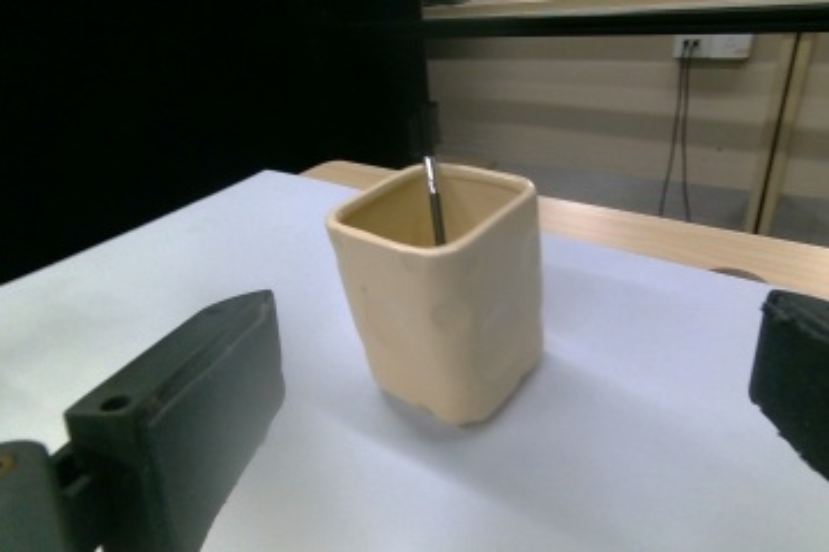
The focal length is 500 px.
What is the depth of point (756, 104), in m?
1.232
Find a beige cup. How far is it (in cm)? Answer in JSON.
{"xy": [443, 300], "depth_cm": 20.6}
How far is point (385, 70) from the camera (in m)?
1.268
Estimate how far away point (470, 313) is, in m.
0.215
